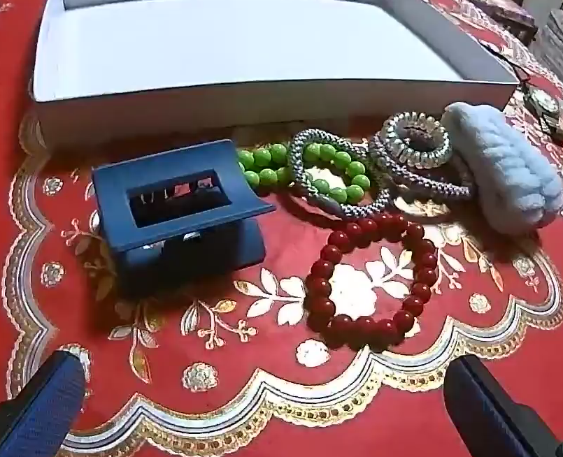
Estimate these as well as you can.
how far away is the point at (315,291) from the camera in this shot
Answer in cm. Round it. roughly 17 cm
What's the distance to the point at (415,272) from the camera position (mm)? roughly 195 mm
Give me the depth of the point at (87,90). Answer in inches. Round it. roughly 9 in
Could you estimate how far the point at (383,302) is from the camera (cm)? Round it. roughly 18 cm
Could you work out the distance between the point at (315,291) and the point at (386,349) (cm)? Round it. roughly 4 cm
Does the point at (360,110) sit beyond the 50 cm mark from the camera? no
